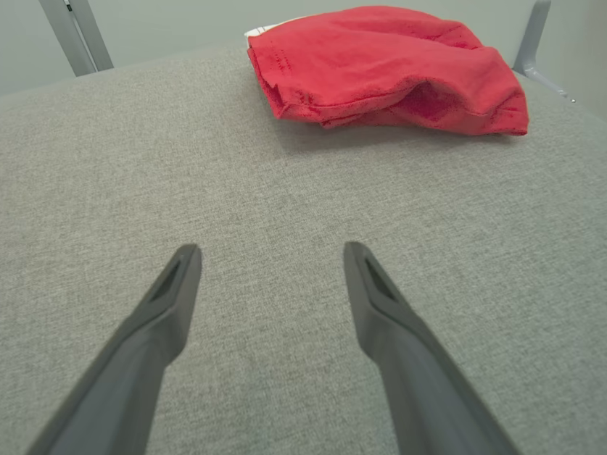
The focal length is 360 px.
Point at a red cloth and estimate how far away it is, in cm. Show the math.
Location: (365, 65)
Opposite edges: (252, 62), (513, 75)
Size in pixels = sqrt((513 - 252)^2 + (75 - 62)^2) = 261 px
Real size ≈ 16.1 cm
Distance = focal length * real size / size in pixels = 360 * 16.1 / 261 = 22.2 cm
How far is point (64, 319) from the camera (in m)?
0.165
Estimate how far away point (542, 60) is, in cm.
88.7
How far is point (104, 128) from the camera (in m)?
0.272
